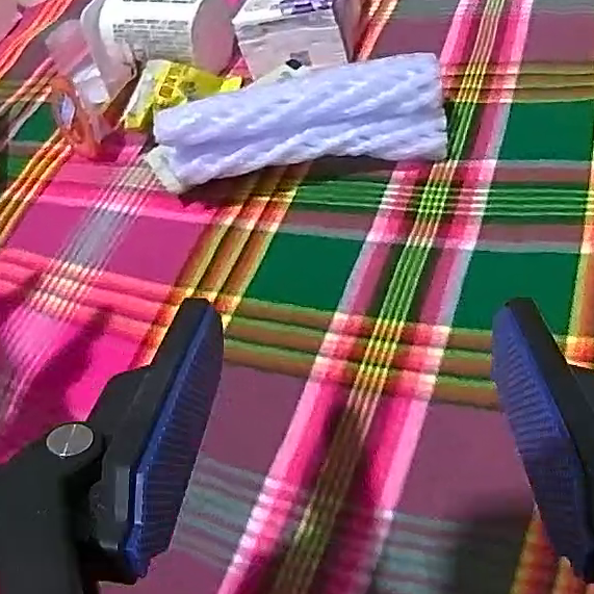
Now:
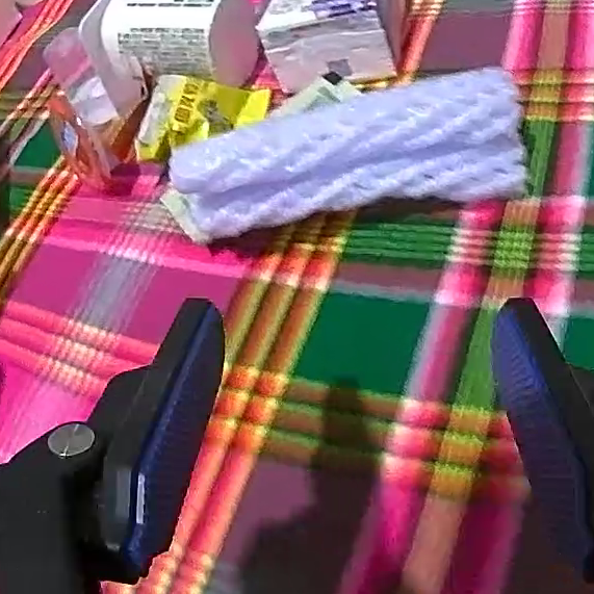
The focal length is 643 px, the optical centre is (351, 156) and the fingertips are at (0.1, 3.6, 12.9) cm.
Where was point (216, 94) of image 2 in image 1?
[195, 77]
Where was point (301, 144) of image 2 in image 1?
[261, 106]
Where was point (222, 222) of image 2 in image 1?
[193, 170]
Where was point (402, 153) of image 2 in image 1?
[344, 118]
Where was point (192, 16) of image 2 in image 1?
[179, 10]
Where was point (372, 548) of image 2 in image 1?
[304, 433]
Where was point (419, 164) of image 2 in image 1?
[358, 128]
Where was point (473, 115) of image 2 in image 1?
[403, 89]
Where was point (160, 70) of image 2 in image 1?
[148, 55]
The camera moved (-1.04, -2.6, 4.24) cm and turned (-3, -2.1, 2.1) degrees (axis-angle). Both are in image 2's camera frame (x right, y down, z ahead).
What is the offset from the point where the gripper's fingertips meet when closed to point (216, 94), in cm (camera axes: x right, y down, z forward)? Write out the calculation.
Same point in image 1: (195, 77)
Lens distortion: small
Corrected for the turn = (195, 77) rotated by (3, 2.1, -2.1) degrees = (215, 49)
Shift in y = 49 - 94 = -45 px
Pixels from centre = 49 - 156 = -107 px
Depth = (focal length × move down - pixels from centre × move ahead) / shift = (643 × (-2.6) - (-107) × 4.24) / (-45) = (-1671.8 - (-453.68)) / (-45) = -1218.12 / (-45) = 27.1 cm
Right of the camera = (x - centre x) × depth / focal length = (216 - 351) × 27.1 / 643 = -5.7 cm
Down from the camera = (y - centre y) × depth / focal length = (94 - 156) × 27.1 / 643 = -2.6 cm
Offset = (right, down, depth) - fingertips = (-5.7, -2.6, 27.1) - (0.1, 3.6, 12.9) = (-5.8, -6.2, 14.2) cm
Between the fingers? no
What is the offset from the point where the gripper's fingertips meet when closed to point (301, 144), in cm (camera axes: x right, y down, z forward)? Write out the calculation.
Same point in image 1: (261, 106)
Lens distortion: small
Corrected for the turn = (261, 106) rotated by (3, 2.1, -2.1) degrees = (282, 75)
Shift in y = 75 - 144 = -69 px
Pixels from centre = 75 - 156 = -81 px
Depth = (focal length × move down - pixels from centre × move ahead) / shift = (643 × (-2.6) - (-81) × 4.24) / (-69) = (-1671.8 - (-343.44)) / (-69) = -1328.36 / (-69) = 19.3 cm
Right of the camera = (x - centre x) × depth / focal length = (301 - 351) × 19.3 / 643 = -1.5 cm
Down from the camera = (y - centre y) × depth / focal length = (144 - 156) × 19.3 / 643 = -0.4 cm
Offset = (right, down, depth) - fingertips = (-1.5, -0.4, 19.3) - (0.1, 3.6, 12.9) = (-1.6, -4.0, 6.4) cm
Between the fingers? no
